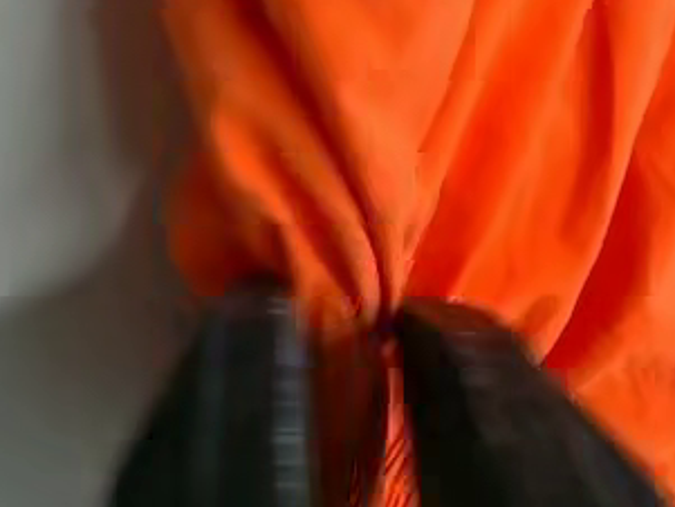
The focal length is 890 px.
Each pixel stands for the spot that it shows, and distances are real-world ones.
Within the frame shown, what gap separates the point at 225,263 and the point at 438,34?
0.106ft

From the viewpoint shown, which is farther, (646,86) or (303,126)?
(646,86)

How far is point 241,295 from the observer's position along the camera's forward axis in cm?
8.6

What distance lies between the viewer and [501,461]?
2.71 inches

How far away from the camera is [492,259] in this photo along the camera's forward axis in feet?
0.384

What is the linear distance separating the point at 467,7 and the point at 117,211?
48 millimetres

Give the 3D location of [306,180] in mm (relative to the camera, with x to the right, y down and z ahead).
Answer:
(-3, -7, 87)

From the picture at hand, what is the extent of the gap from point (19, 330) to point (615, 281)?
83mm

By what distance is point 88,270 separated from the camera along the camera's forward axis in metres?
0.108

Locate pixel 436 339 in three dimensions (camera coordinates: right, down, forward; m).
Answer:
(0.009, 0.008, 0.086)

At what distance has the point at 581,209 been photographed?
0.123m

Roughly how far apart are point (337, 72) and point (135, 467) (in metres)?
0.041

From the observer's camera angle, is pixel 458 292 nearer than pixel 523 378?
No

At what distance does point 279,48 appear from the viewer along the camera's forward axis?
87mm

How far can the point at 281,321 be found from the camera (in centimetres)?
8.2

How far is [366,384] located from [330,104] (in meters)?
0.031

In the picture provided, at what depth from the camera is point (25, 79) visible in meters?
0.099

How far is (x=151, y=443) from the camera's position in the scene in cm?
6.9

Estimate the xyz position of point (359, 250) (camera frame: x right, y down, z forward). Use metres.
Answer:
(0.002, 0.000, 0.091)

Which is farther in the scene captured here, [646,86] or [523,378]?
[646,86]
